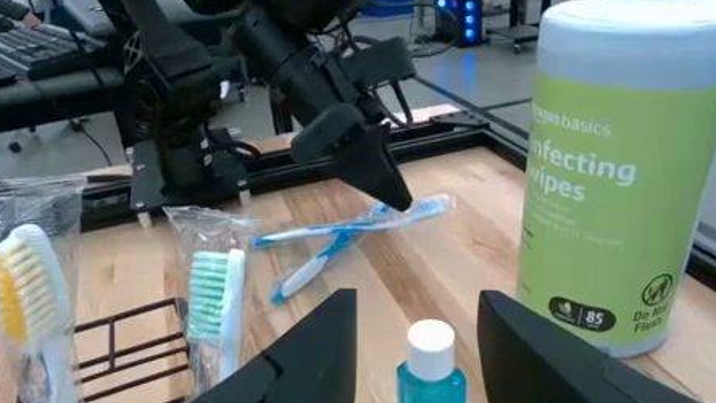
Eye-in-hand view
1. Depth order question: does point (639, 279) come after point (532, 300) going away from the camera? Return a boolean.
False
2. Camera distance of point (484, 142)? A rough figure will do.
About 68 cm
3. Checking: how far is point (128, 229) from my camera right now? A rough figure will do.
About 55 cm
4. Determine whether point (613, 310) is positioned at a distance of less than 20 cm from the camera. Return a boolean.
False
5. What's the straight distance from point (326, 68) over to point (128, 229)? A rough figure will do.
About 28 cm
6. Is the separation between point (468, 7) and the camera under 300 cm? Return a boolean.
False
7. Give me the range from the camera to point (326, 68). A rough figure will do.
About 43 cm
